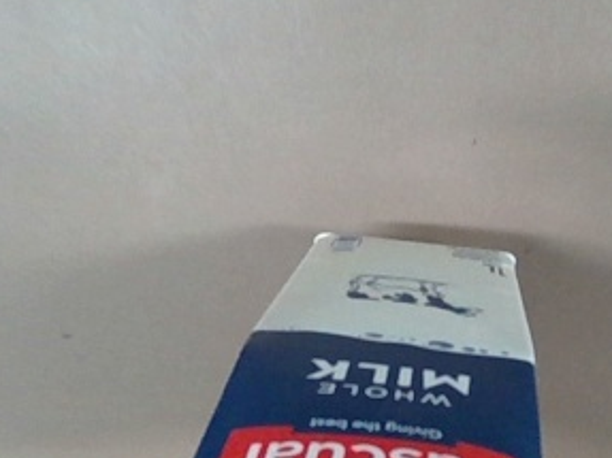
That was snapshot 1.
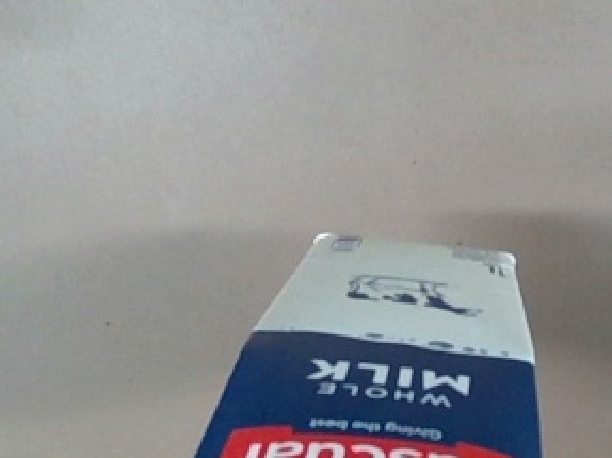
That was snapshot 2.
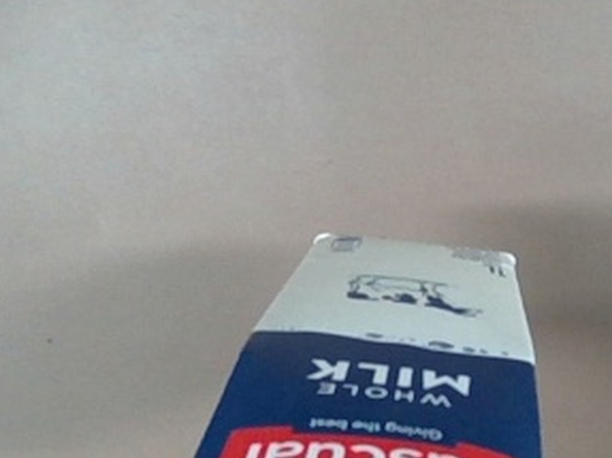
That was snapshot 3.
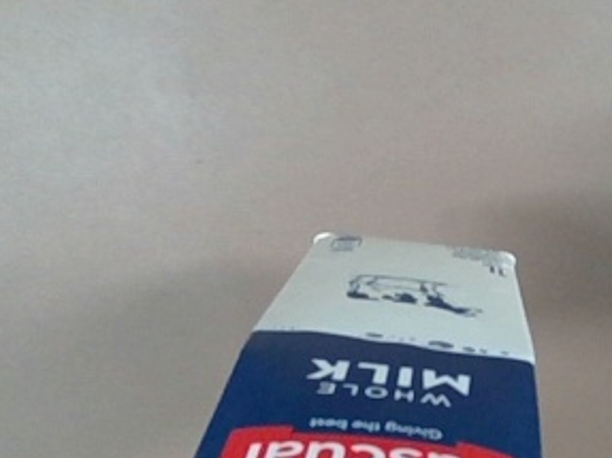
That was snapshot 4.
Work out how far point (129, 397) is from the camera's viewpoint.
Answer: 53.4 cm
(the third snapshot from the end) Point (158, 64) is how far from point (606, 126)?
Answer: 24.9 cm
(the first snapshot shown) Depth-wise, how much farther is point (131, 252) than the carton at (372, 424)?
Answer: 21.6 cm
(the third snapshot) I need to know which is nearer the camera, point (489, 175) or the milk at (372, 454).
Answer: the milk at (372, 454)
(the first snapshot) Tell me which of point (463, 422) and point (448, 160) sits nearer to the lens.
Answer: point (463, 422)
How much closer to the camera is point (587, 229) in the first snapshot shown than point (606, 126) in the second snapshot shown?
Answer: 9.7 cm
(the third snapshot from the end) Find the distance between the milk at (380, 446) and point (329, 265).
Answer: 8.8 cm
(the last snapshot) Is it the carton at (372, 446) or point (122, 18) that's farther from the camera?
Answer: point (122, 18)
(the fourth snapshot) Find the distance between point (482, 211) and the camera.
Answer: 48.2 cm
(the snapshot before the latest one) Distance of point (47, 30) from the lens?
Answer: 49.7 cm
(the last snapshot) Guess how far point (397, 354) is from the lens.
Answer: 17.7 cm
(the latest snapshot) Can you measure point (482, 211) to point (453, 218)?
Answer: 1.8 cm
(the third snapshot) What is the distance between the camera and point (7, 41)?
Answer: 50.2 cm
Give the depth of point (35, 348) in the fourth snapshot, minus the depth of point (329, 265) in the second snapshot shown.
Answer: 30.7 cm
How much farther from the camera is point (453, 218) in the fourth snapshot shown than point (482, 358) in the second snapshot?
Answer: 30.8 cm
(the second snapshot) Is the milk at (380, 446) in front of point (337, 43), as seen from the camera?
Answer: yes
